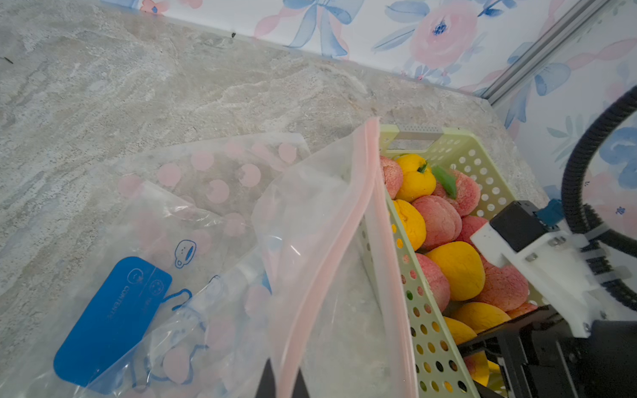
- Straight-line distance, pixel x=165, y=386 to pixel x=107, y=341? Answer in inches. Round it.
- 2 in
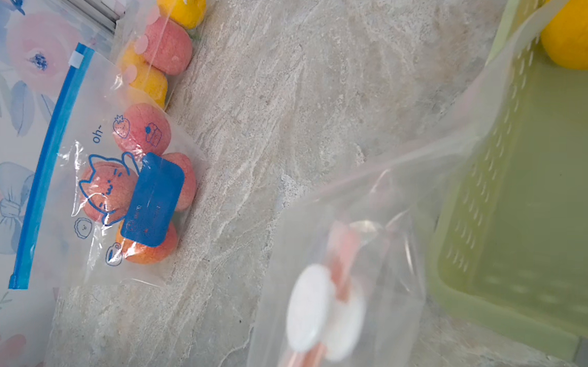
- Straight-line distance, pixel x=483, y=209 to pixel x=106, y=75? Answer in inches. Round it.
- 14 in
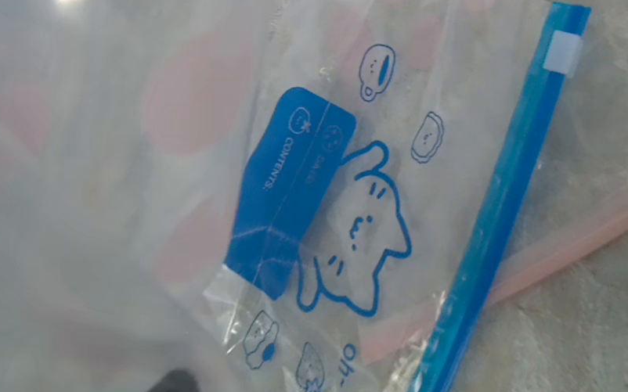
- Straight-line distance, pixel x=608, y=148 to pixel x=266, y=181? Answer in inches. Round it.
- 7 in
